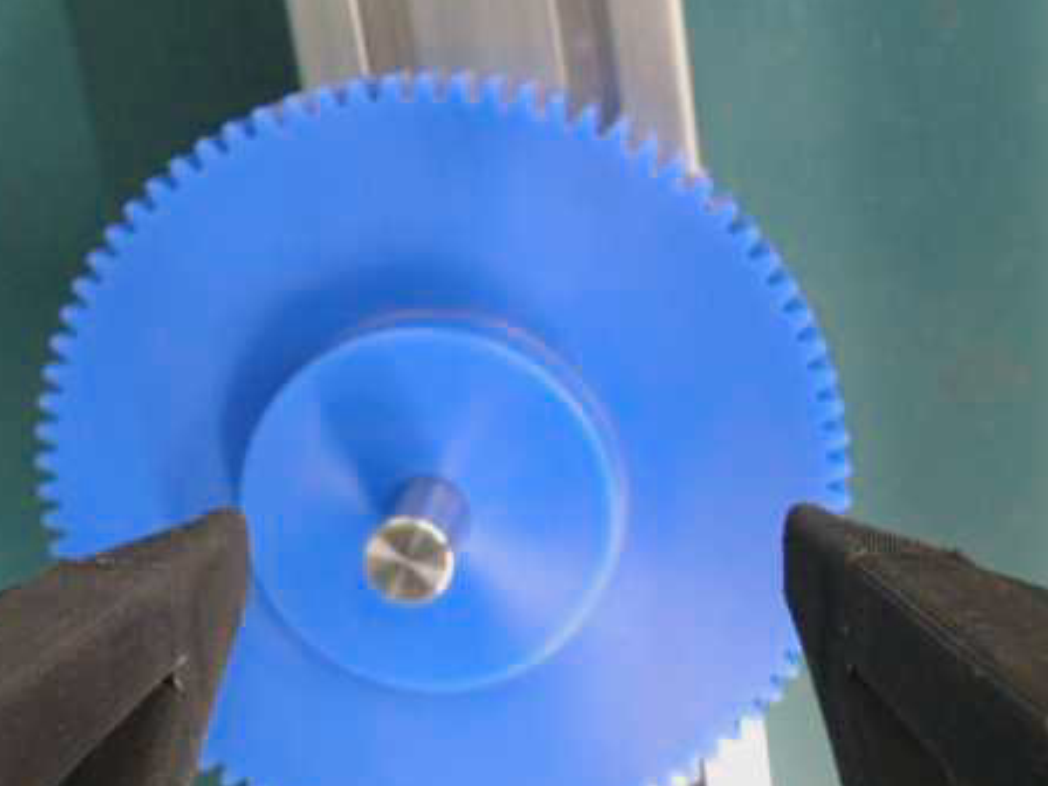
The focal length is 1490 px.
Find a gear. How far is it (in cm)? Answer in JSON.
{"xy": [501, 382], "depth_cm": 20.7}
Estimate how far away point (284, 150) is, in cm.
20.7
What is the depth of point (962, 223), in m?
0.259
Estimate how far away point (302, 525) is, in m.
0.214
